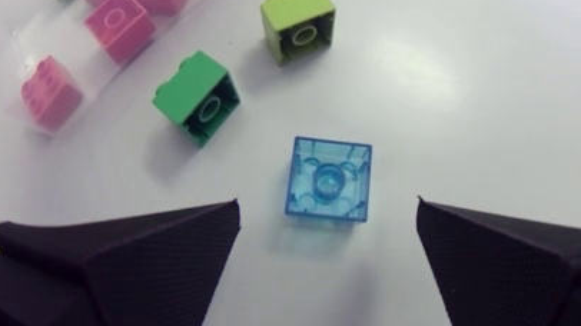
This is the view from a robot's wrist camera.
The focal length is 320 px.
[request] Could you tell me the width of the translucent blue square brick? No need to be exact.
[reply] About 31 mm.
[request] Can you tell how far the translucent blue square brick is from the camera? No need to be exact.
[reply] About 130 mm.
